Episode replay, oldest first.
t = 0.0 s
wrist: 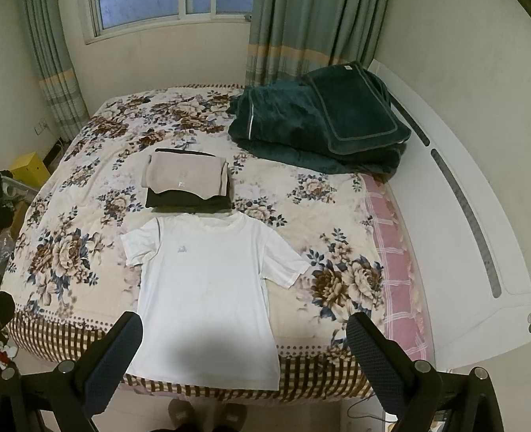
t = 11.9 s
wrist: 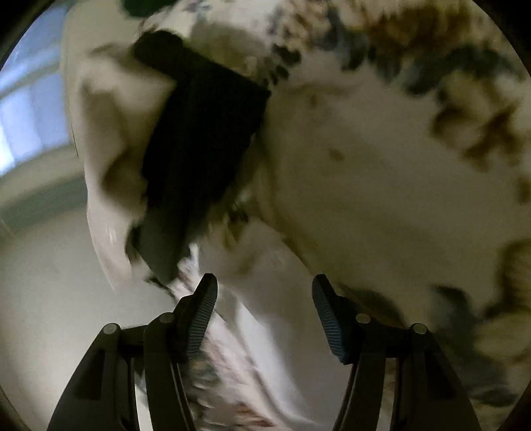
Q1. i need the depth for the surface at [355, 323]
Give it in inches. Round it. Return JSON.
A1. {"value_in": 3}

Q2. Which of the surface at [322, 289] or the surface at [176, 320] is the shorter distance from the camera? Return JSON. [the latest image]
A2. {"value": "surface at [176, 320]"}

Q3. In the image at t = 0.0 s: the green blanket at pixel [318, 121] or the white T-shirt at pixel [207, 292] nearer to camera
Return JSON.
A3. {"value": "white T-shirt"}

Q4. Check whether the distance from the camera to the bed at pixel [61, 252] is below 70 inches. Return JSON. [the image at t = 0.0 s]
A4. {"value": true}

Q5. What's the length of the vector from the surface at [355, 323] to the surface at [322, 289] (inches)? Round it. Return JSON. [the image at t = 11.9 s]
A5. {"value_in": 1}

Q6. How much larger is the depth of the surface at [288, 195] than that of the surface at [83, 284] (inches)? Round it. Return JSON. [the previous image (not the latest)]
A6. {"value_in": 14}

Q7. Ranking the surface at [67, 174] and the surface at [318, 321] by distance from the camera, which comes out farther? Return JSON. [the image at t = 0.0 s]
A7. {"value": "surface at [67, 174]"}

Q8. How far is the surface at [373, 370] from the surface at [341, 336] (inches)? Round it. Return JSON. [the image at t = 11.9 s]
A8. {"value_in": 1}

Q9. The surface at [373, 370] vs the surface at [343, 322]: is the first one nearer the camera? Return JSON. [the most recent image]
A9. {"value": true}

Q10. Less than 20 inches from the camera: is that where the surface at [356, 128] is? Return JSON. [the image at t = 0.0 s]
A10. {"value": false}

